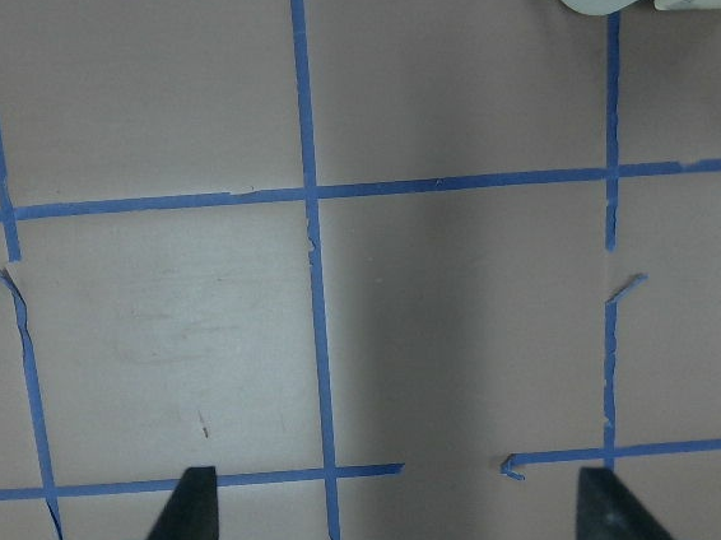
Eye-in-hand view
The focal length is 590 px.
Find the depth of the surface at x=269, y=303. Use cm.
48.3 cm
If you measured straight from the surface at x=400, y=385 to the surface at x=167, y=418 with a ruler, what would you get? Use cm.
19.9 cm
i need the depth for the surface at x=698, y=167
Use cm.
47.6 cm
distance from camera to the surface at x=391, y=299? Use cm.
48.6 cm
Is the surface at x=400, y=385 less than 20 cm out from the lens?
no
